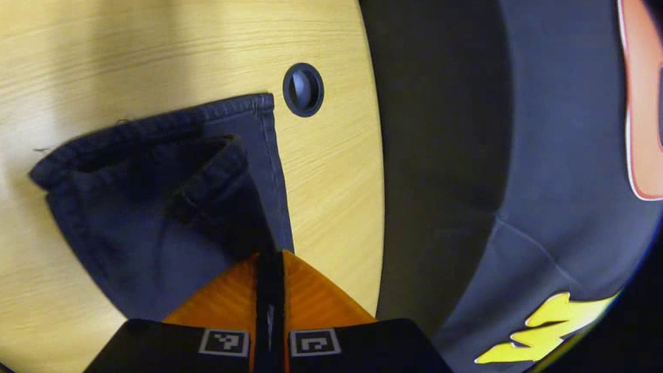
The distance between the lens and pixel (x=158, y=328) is 6.3 cm.
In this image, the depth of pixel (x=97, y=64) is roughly 11.6 cm.
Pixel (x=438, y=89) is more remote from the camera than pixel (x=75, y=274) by 19.0 cm.
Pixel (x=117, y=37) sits 12.0 cm from the camera.
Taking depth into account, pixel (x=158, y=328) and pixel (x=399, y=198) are 41.4 cm apart.
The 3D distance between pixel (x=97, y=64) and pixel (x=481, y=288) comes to 57.5 cm.
